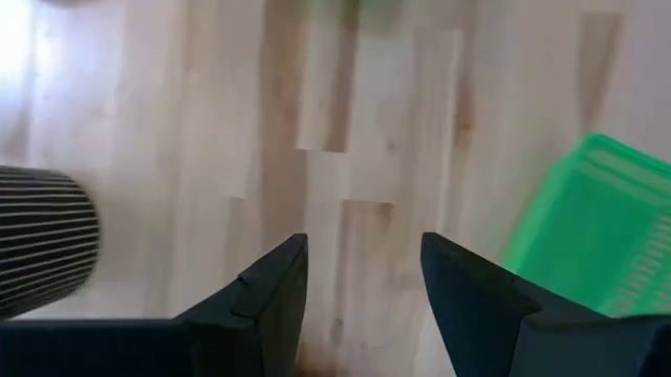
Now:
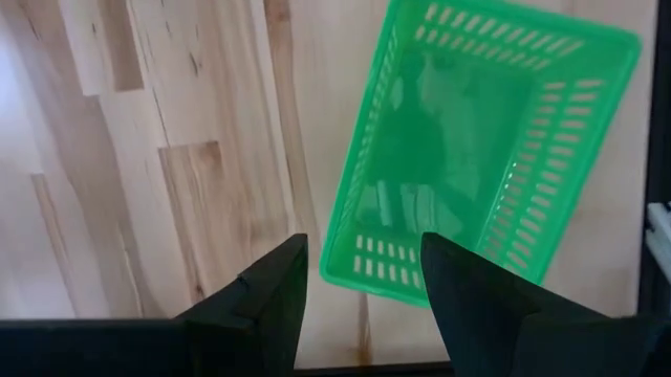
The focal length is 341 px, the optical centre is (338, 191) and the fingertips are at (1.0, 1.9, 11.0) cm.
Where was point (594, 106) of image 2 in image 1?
out of view
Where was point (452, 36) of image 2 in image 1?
[606, 172]
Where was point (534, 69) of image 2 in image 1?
[655, 205]
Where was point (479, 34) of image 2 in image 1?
[624, 174]
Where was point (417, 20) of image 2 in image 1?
[584, 156]
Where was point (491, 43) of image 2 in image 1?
[633, 182]
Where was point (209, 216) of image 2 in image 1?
[367, 261]
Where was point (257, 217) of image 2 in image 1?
[407, 269]
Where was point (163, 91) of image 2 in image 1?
[359, 158]
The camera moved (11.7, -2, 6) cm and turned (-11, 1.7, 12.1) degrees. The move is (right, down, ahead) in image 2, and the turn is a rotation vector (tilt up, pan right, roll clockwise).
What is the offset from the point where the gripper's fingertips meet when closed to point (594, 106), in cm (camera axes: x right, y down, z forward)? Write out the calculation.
In image 1: out of view, so can't triangulate
Estimated depth ≈ 16.4 cm
Right of the camera ≈ 12.5 cm
Down from the camera ≈ -4.2 cm
From the fingertips = (right, down, depth) − fingertips = (12.5, -4.2, 16.4) − (1.0, 1.9, 11.0) = (11.5, -6.1, 5.4) cm
Is that point where the fingertips would close? no
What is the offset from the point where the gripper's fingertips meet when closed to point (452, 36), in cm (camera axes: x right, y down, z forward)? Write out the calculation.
In image 1: (606, 172)
Lens distortion: small
Corrected for the turn = (606, 172) rotated by (11, -1.7, -12.1) degrees = (585, 50)
Parallax in x = 585 − 452 = 133 px
Pixels from centre = 585 − 338 = 247 px
Depth = (focal length × move right − pixels from centre × move ahead) / parallax = (341 × 11.7 − 247 × 6) / 133 = (3989.7 − 1482) / 133 = 2507.7 / 133 = 18.9 cm
Right of the camera = (x − centre x) × depth / focal length = (452 − 338) × 18.9 / 341 = 6.3 cm
Down from the camera = (y − centre y) × depth / focal length = (36 − 191) × 18.9 / 341 = -8.6 cm
From the fingertips = (right, down, depth) − fingertips = (6.3, -8.6, 18.9) − (1.0, 1.9, 11.0) = (5.3, -10.5, 7.9) cm
Is that point where the fingertips would close? no
